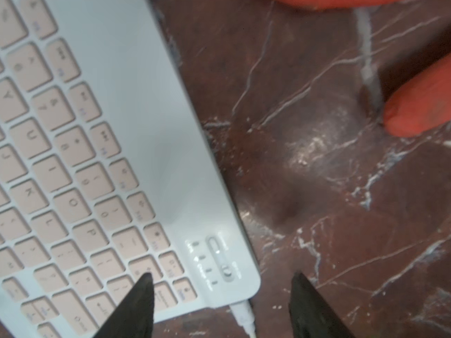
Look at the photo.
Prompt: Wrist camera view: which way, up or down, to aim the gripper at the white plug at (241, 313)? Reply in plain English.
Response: I'd say down.

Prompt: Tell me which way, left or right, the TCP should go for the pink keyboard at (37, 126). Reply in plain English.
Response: Hmm, left.

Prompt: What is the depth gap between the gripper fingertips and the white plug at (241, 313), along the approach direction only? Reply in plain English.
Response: The white plug at (241, 313): 1.8 cm.

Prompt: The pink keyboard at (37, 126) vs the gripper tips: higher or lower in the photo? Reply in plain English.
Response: The pink keyboard at (37, 126) is higher in the photo.

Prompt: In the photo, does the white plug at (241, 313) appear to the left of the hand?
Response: nope

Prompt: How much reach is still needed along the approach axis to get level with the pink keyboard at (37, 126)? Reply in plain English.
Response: Around 3.4 cm to go.

